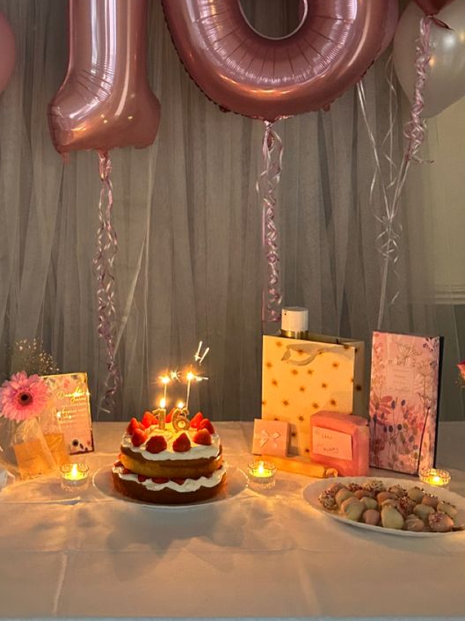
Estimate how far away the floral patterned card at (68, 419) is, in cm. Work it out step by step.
Endpoints: (64, 373), (77, 455)
Actual span ~ 15.0 cm
Span in the image = sqrt((77 - 64)**2 + (455 - 373)**2) = 83 px
Focal length ~ 870 px
Distance = focal length * actual span / span in the image = 870 * 15.0 / 83 = 157.2 cm
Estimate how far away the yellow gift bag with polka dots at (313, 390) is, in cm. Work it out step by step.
Endpoints: (307, 334), (307, 457)
Actual span ~ 22.0 cm
Span in the image = 457 - 334 = 123 px
Distance = focal length * actual span / span in the image = 870 * 22.0 / 123 = 155.6 cm
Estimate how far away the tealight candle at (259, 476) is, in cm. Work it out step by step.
Endpoints: (261, 459), (261, 491)
Actual span ~ 5.4 cm
Span in the image = 491 - 459 = 32 px
Distance = focal length * actual span / span in the image = 870 * 5.4 / 32 = 146.8 cm
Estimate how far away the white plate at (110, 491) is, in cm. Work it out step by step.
Endpoints: (93, 485), (247, 485)
Actual span ~ 25.4 cm
Span in the image = 247 - 93 = 154 px
Distance = focal length * actual span / span in the image = 870 * 25.4 / 154 = 143.5 cm
